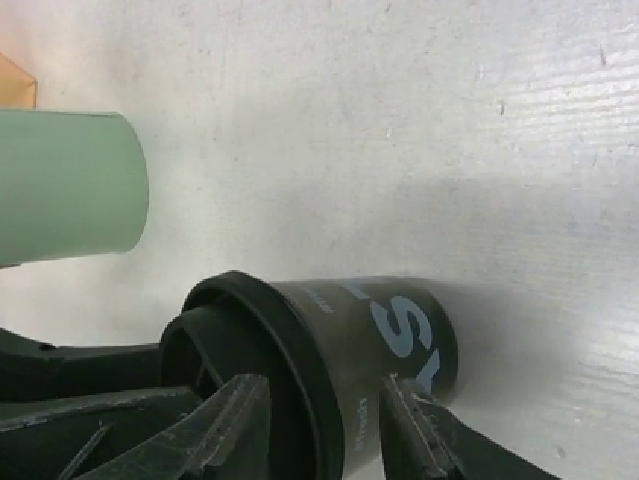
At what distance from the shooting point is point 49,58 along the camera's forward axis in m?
0.52

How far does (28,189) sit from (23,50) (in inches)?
10.17

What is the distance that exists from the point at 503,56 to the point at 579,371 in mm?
119

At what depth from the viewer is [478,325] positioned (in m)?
0.24

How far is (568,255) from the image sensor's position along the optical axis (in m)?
0.21

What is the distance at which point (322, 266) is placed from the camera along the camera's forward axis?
1.001 ft

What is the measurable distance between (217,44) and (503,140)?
0.627ft

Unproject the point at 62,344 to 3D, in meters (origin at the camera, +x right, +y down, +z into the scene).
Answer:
(-0.250, 0.102, 0.578)

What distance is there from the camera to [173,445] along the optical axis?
90 mm

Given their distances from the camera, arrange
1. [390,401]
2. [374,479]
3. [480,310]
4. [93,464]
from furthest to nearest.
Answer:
1. [374,479]
2. [480,310]
3. [93,464]
4. [390,401]

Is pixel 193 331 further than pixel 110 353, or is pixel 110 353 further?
pixel 110 353

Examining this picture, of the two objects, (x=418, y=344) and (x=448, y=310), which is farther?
(x=448, y=310)

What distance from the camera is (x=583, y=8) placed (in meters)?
0.20

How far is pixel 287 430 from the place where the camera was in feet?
0.56

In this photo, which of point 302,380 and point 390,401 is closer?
point 390,401

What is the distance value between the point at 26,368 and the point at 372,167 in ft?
0.56

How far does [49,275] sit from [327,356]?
48.2 centimetres

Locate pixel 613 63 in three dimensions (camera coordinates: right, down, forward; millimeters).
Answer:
(96, -58, 197)

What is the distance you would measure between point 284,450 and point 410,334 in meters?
0.07

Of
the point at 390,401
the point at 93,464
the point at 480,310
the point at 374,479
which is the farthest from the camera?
the point at 374,479

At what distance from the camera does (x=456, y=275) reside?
248mm

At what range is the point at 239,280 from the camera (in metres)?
0.19

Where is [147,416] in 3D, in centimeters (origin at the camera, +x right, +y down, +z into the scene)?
(-5.9, 6.1, 20.1)
